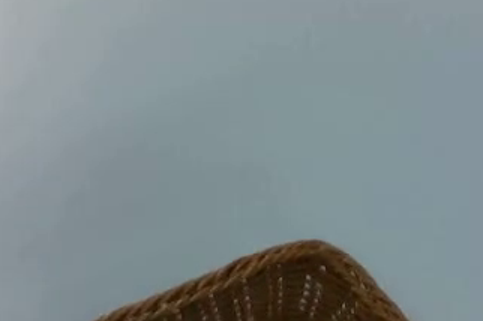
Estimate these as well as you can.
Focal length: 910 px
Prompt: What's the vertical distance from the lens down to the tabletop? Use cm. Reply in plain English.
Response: It's 48.6 cm up.

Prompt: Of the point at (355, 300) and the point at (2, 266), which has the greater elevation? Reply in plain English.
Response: It's the point at (355, 300).

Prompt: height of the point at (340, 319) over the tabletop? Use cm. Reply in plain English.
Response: Its height is 3.6 cm.

